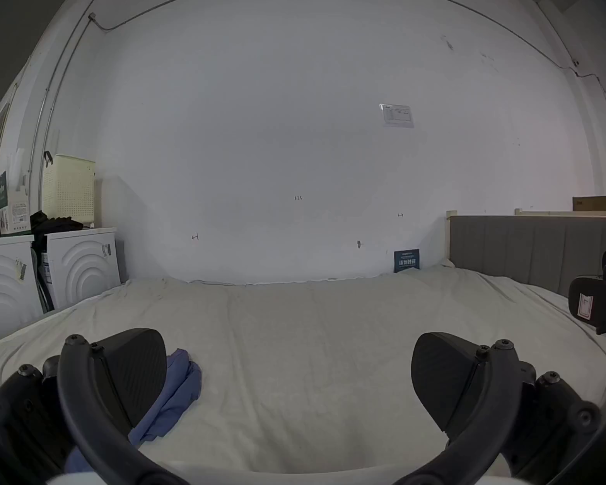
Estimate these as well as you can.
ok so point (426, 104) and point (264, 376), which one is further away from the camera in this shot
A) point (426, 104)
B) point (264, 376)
A)
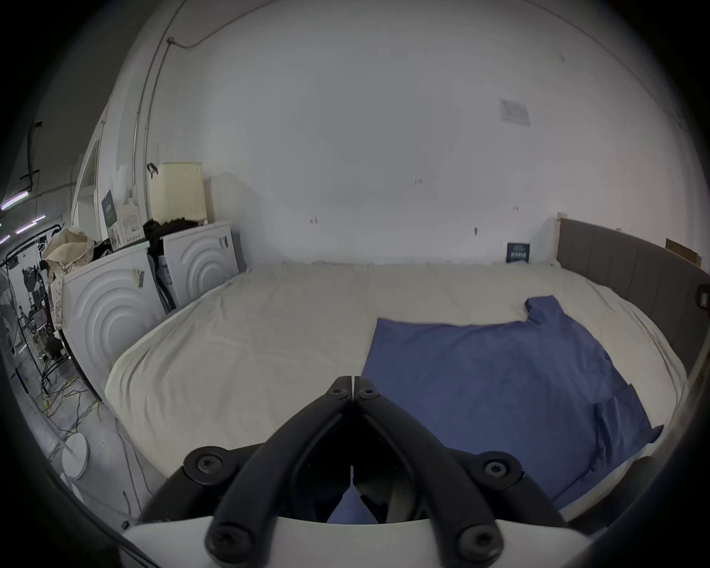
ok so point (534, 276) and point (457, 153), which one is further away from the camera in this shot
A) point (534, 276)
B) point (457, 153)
B)
